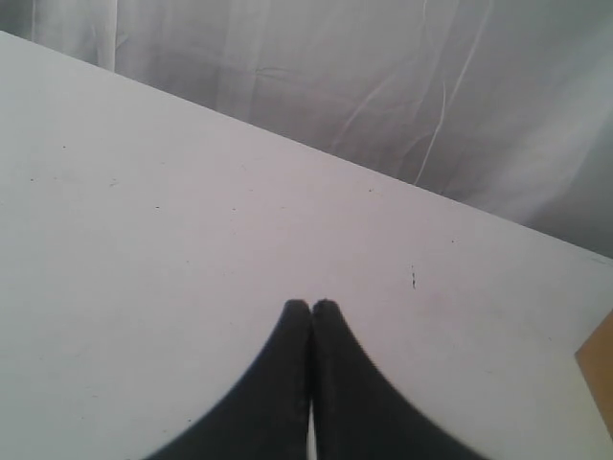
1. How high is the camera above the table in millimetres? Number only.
271
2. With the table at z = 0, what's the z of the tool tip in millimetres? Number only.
188
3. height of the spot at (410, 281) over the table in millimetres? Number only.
0
